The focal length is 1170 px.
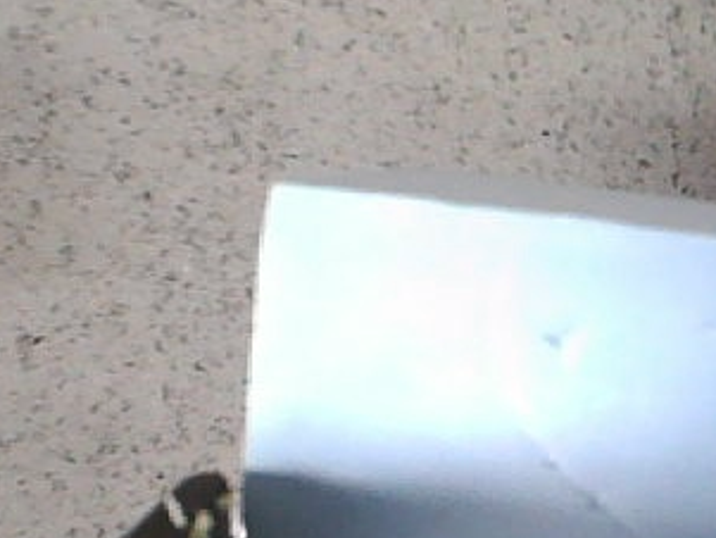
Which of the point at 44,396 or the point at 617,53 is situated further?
the point at 44,396

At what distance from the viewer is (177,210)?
1.005 ft

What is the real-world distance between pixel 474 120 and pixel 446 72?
0.014 meters

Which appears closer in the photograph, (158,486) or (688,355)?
(688,355)

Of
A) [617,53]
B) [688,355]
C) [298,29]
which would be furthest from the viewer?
[298,29]

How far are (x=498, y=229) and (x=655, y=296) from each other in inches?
0.65

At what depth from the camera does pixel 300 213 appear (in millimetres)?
118

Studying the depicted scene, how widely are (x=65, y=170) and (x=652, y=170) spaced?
6.00 inches

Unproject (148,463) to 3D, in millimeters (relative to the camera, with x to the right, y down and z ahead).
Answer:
(-51, 48, 303)

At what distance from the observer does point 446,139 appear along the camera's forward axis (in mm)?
285

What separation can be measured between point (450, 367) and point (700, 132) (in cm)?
17.0

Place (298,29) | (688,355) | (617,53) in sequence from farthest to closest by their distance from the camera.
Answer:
(298,29) > (617,53) > (688,355)

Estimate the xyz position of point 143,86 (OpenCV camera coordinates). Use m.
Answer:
(-0.055, -0.047, 0.312)

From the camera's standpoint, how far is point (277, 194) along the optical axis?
118mm

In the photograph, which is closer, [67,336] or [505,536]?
[505,536]

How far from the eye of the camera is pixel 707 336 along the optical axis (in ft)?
0.355

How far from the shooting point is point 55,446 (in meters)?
0.312

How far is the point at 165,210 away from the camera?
0.307 m

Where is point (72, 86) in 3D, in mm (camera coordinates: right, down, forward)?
(-74, -48, 319)

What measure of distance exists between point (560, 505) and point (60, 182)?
230 millimetres

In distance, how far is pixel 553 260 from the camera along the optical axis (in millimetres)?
111

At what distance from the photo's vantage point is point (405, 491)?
11.7 centimetres
